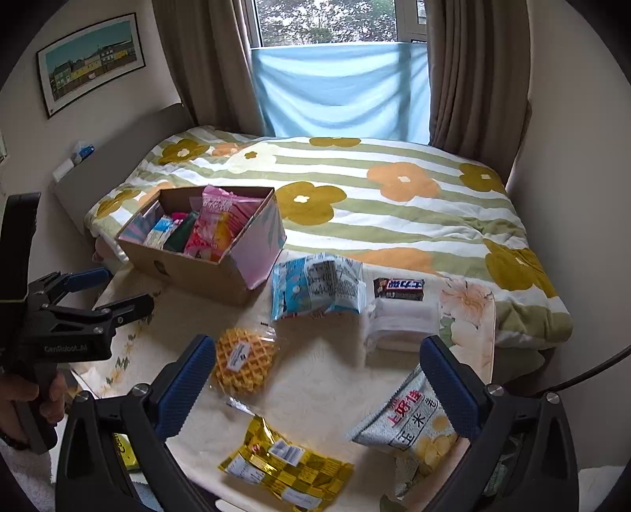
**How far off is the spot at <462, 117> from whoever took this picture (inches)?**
35.9

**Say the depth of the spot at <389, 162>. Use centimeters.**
95.1

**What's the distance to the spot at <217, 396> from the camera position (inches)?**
10.6

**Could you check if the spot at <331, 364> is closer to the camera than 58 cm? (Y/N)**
Y.

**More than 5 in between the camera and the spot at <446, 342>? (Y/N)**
Y.

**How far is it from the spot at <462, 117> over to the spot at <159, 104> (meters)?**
1.876

